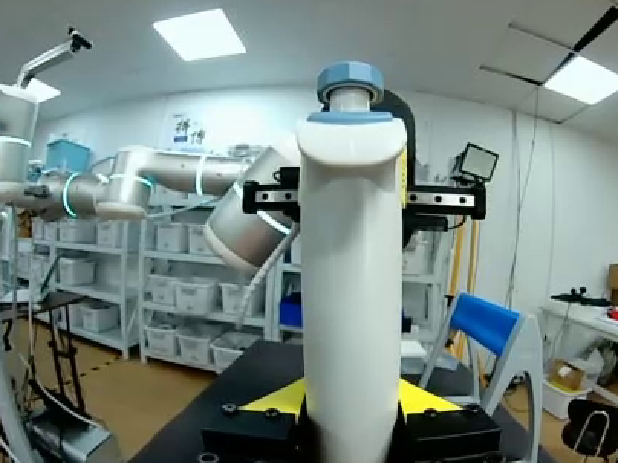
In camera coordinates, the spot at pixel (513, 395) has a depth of 78.9 inches.
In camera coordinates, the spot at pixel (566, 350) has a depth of 88.6 inches.
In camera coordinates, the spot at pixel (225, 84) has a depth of 117.1 inches.
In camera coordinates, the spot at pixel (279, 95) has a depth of 114.4 inches.
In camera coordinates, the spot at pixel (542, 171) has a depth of 97.9 inches.
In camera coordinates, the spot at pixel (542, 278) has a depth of 94.8 inches.
